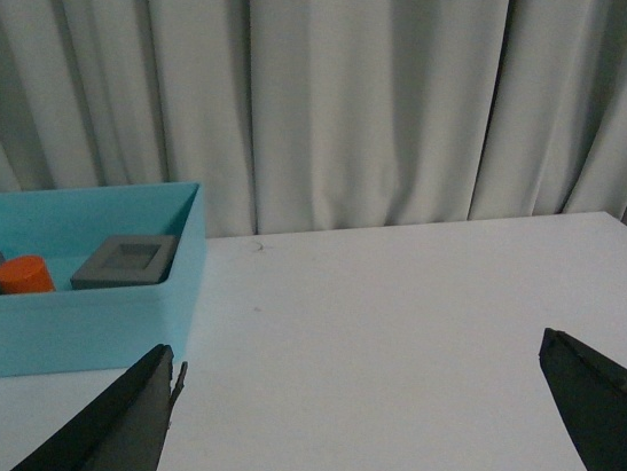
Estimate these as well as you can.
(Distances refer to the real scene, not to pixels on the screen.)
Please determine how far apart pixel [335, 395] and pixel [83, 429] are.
Going straight from pixel [335, 395] to pixel [83, 429] covers 37.6 centimeters.
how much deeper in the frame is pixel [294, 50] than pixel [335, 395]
Along the optical axis, pixel [294, 50] lies beyond pixel [335, 395] by 12.2 centimeters.
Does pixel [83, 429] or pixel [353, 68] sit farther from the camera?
Of pixel [83, 429] and pixel [353, 68], the more distant from the viewpoint is pixel [353, 68].
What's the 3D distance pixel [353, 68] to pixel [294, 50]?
The distance separating pixel [353, 68] and pixel [294, 50] is roughly 8.3 centimeters.
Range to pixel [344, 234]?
In this image, the depth of pixel [344, 234] is roughly 68.4 centimeters.
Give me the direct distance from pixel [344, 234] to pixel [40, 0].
The distance from pixel [344, 234] to pixel [40, 0] is 47.0 centimeters.
